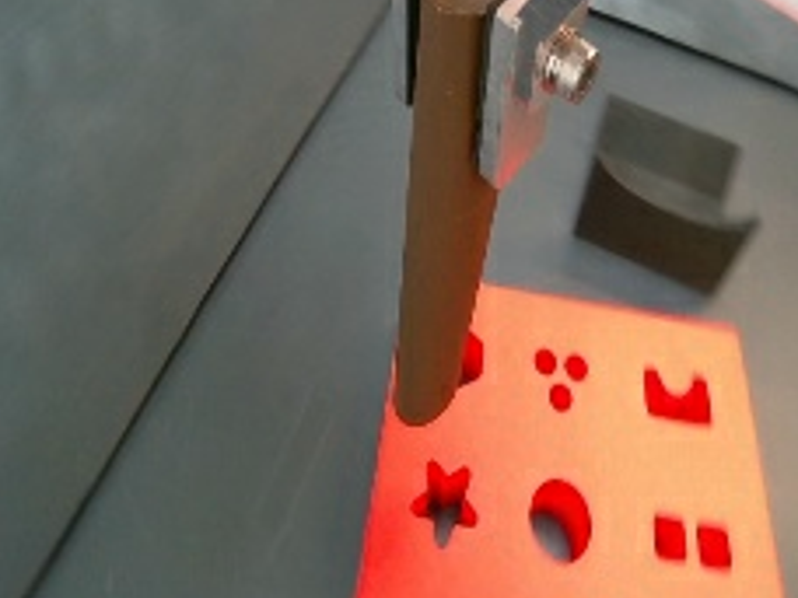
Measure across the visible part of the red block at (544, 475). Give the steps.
Real size ≈ 23.0 cm
Edges: (376, 475), (761, 475)
Apparent size = 761 − 376 = 385 px
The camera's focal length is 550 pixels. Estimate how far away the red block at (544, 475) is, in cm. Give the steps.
Distance = focal length × real size ÷ apparent size = 550 × 23.0 ÷ 385 = 32.9 cm
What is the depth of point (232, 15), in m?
0.459
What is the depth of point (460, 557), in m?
0.300
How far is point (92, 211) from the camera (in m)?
0.366
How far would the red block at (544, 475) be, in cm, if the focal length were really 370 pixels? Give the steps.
Distance = focal length × real size ÷ apparent size = 370 × 23.0 ÷ 385 = 22.1 cm
